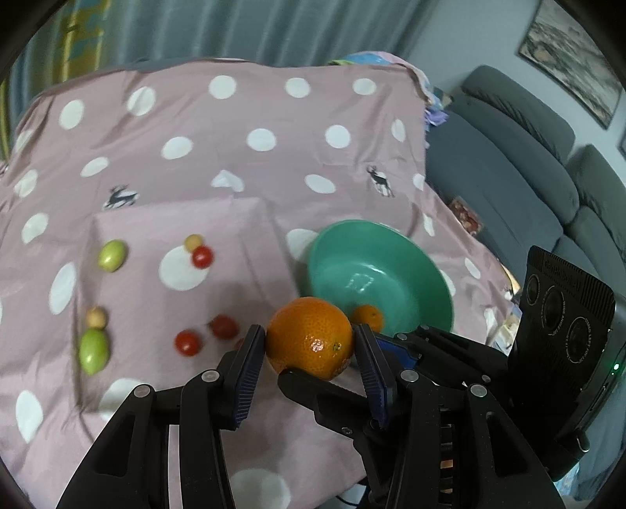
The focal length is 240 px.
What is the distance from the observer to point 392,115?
56.0cm

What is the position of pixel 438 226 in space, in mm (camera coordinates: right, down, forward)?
(375, -119, 631)

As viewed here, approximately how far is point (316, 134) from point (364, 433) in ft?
2.07

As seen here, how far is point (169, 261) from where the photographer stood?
28.7 centimetres

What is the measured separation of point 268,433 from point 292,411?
0.04m

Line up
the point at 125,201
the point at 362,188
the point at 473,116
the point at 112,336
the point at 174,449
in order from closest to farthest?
the point at 174,449 → the point at 112,336 → the point at 125,201 → the point at 362,188 → the point at 473,116

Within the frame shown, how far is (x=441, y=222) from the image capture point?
65.1cm

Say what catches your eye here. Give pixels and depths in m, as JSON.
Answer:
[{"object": "pink dotted cloth", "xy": [235, 176], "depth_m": 0.417}, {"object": "smaller orange mandarin", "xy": [368, 317], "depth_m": 0.286}, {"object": "green plastic bowl", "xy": [391, 251], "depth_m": 0.359}]

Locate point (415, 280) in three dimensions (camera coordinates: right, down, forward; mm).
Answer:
(164, 21, 351)

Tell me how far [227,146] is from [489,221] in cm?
76.8

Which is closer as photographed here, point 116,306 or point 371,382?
point 371,382

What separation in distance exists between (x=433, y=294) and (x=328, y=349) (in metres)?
0.28

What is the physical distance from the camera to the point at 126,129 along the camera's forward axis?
0.36 metres

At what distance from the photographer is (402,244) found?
0.35 metres

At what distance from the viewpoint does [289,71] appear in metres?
0.50

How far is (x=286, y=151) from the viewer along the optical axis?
0.53m

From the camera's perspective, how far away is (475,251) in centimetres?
59.8

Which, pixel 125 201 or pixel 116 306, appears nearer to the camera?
pixel 116 306
